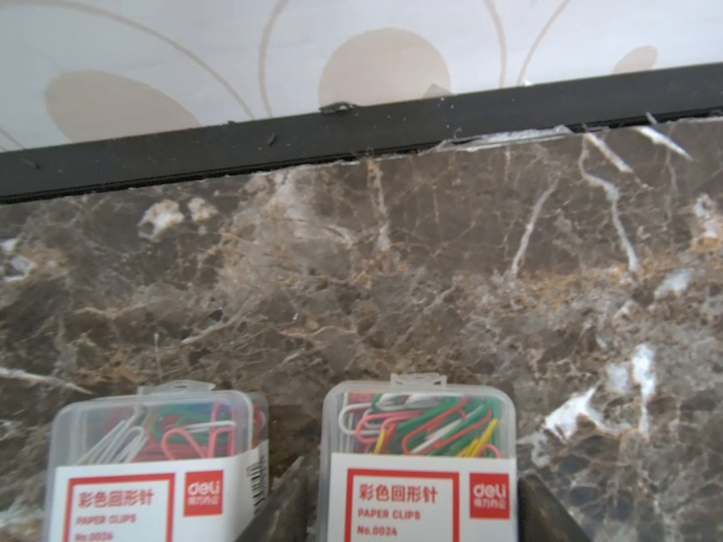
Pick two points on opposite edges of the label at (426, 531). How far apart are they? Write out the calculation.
True size ≈ 4.7 cm
Endpoints: (326, 530), (516, 532)
Apparent size = √((516 - 326)² + (532 - 530)²) = 190 px
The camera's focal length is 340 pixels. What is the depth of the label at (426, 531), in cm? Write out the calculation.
Depth = focal length × true size / apparent size = 340 × 4.7 / 190 = 8.4 cm
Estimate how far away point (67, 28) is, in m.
0.111
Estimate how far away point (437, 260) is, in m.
0.120
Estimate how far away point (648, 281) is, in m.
0.118
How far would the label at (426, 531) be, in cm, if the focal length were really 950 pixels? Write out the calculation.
Depth = focal length × true size / apparent size = 950 × 4.7 / 190 = 23.5 cm
